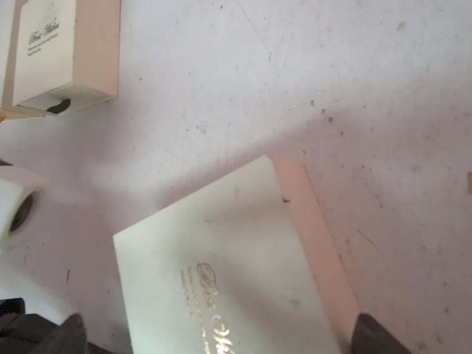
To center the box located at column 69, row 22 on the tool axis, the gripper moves 10cm to the left and 7cm up.
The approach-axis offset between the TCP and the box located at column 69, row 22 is 16cm.
